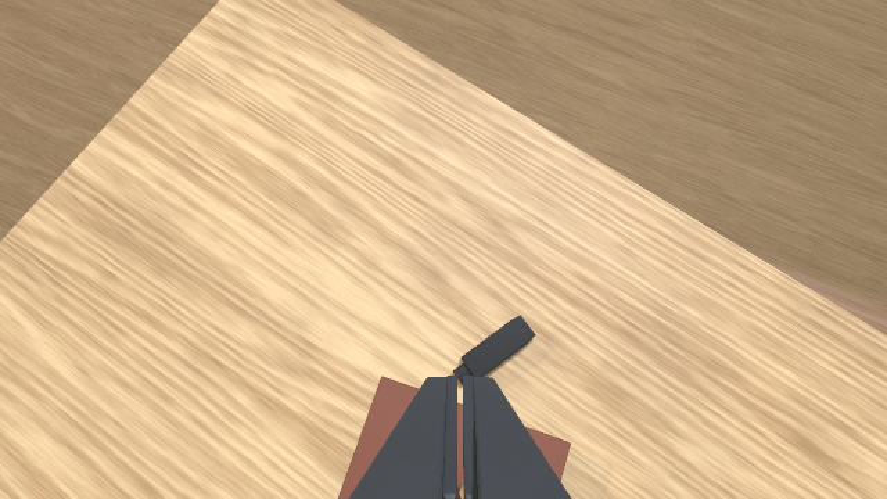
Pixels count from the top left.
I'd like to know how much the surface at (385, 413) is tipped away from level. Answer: 0 deg
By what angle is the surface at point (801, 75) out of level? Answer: 0 deg
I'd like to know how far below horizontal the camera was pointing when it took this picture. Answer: 76 deg
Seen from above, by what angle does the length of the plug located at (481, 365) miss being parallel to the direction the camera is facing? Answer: 56 deg
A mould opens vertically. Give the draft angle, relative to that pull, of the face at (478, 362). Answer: 90 deg
